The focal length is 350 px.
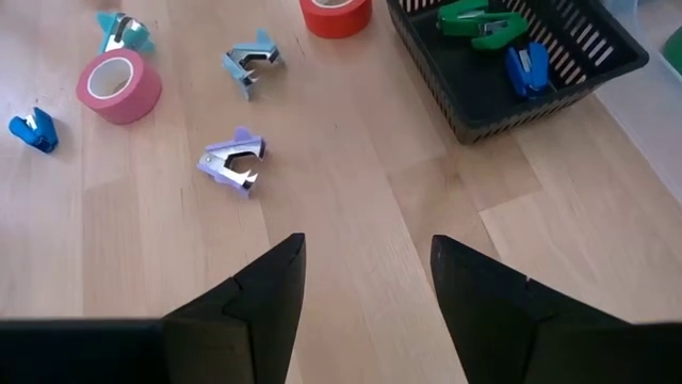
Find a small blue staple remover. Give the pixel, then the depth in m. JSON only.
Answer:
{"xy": [34, 127], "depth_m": 0.293}

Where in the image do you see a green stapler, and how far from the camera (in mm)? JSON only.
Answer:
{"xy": [481, 21], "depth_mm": 267}

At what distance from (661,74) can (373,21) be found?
21.8cm

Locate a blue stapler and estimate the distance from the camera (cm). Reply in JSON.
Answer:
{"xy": [526, 65], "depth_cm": 24.6}

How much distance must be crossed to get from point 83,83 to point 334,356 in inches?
11.71

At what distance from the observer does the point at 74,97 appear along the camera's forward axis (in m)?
0.322

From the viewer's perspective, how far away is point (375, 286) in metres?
0.223

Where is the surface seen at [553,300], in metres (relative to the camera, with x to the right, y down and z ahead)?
(0.041, 0.021, 0.065)

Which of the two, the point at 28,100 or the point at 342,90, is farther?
the point at 28,100

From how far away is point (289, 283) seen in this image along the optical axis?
0.264 feet

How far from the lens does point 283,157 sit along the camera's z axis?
10.52 inches

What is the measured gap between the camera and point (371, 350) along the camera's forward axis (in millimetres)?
210

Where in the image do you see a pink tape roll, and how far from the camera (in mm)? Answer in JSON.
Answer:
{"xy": [117, 86], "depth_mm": 302}

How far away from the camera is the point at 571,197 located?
22.5 cm

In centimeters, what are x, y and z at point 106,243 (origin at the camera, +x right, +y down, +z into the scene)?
(-17.8, 4.0, 26.2)

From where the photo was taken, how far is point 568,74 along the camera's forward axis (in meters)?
0.242

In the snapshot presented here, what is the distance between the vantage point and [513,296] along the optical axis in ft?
0.219

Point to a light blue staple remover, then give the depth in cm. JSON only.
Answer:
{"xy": [242, 64], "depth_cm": 29.1}

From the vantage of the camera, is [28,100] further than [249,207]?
Yes

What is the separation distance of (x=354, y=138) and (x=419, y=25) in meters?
0.119

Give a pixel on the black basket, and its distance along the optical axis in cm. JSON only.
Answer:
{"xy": [597, 64], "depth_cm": 22.0}

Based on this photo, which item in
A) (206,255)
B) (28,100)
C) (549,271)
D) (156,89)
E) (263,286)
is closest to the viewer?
(263,286)

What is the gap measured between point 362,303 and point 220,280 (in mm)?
100
